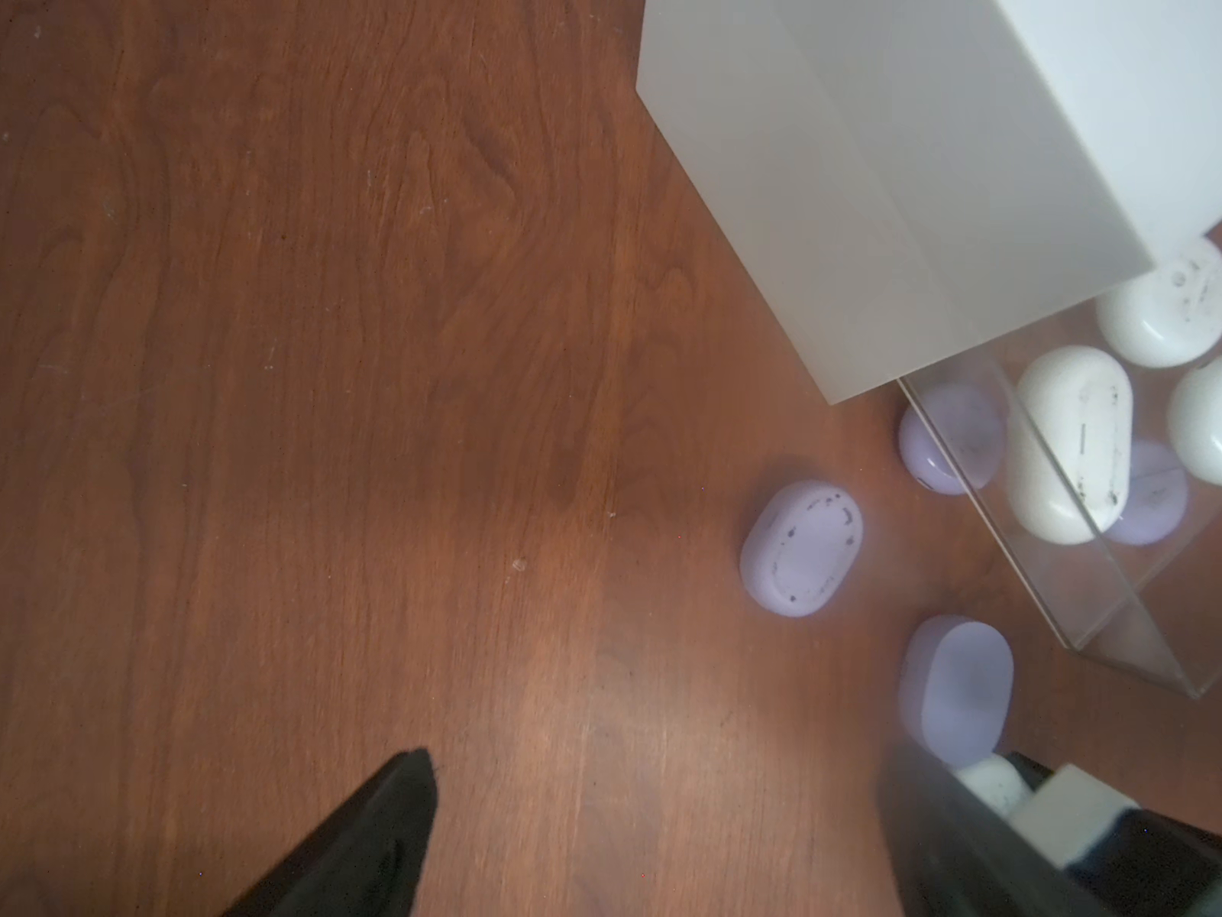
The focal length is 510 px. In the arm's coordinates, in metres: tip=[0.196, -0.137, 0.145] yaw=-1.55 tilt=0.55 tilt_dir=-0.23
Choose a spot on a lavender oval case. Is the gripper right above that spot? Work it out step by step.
Lavender oval case: pixel (802, 545)
Going straight down, the gripper lands at: (616, 606)
Offset right in the image ≈ 0.076 m
Offset up in the image ≈ 0.026 m
Image right, in the arm's axes = (cos(yaw), sin(yaw)) = (cos(-1.55), sin(-1.55)) = (0.021, -1.000)
Image up, in the arm's axes = (-sin(yaw), cos(yaw)) = (1.000, 0.021)
Move = offset right * image right + offset up * image up = 0.076 * (0.021, -1.000) + 0.026 * (1.000, 0.021) = (0.028, -0.075) m
New position = tip + move = (0.196, -0.137) + (0.028, -0.075) = (0.224, -0.212) m
Distance to move = sqrt(0.028^2 + (-0.075)^2) = 0.080 m
Lined up (within 0.02 m)? 0.080 >= 0.02, so no
